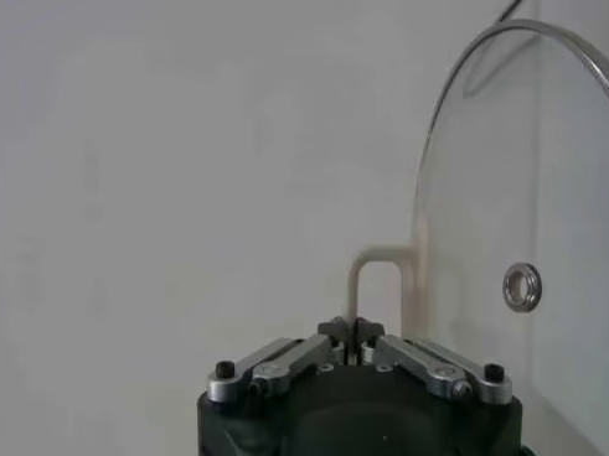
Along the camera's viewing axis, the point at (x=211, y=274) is 23.1 inches out.
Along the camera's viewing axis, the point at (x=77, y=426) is 24.3 inches out.
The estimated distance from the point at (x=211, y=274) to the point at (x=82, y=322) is 8.2 inches.
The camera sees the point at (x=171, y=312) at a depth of 23.5 inches.
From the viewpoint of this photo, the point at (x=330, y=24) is 22.2 inches away.
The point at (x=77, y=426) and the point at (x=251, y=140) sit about 19.5 inches from each other.
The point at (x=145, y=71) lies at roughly 23.5 inches from the camera.
